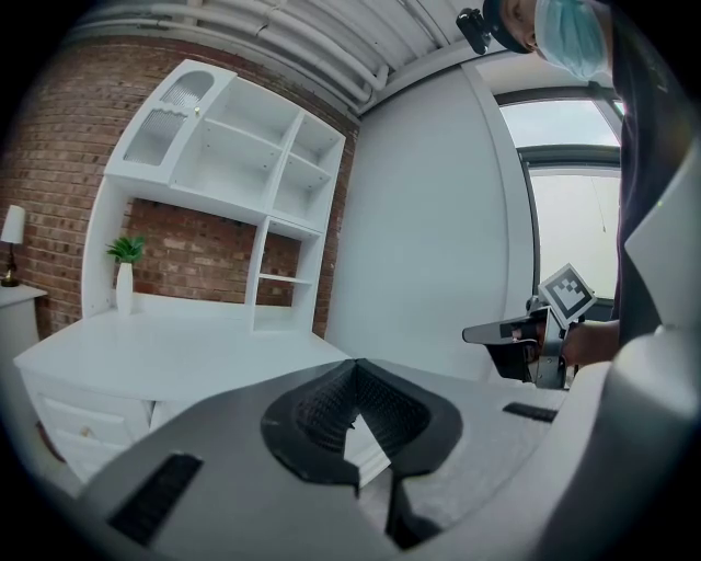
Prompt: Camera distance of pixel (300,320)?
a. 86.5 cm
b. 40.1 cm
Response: a

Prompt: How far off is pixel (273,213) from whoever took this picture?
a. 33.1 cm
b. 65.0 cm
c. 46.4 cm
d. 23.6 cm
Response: b

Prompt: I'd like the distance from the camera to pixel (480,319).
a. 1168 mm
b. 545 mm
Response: b

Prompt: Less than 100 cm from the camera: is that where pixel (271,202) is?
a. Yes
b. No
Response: a

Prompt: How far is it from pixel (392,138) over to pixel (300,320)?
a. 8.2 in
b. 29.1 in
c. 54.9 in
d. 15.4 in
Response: c

